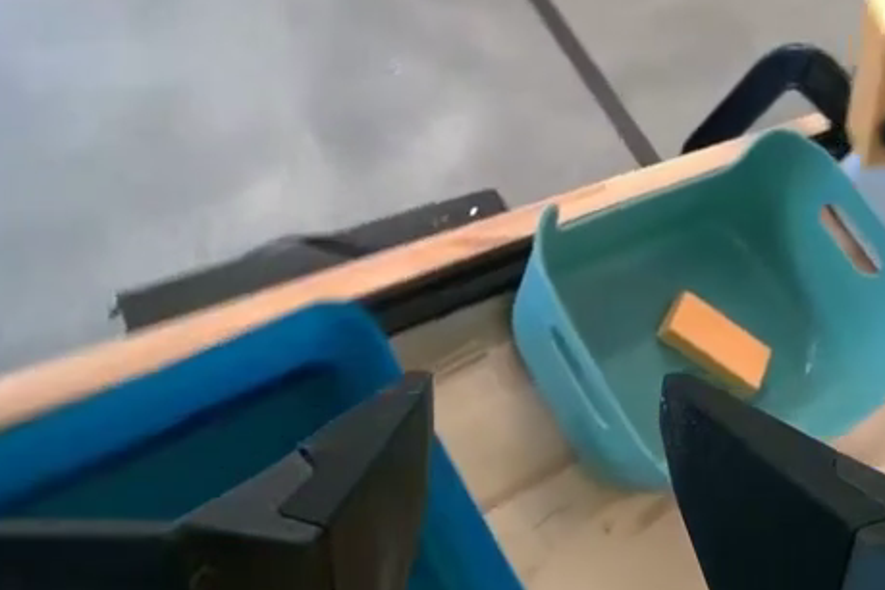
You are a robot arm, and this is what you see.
Which horizontal direction does the teal bin seen at (722, 238) take toward the blue plastic bin seen at (24, 473) in this image, right or left?
left
Compared with the orange block seen at (700, 334), is the blue plastic bin seen at (24, 473) further right or left in the photo?
left
Does the teal bin seen at (722, 238) need to move down or up in the image so that it reaches the orange block seen at (700, 334)?
down
fingertips short of the orange block seen at (700, 334) after moving the gripper 100 millimeters forward? (yes/no)
yes
From the camera's point of view, does the blue plastic bin seen at (24, 473) need to move closer or farther to get to the teal bin seen at (722, 238)?
farther
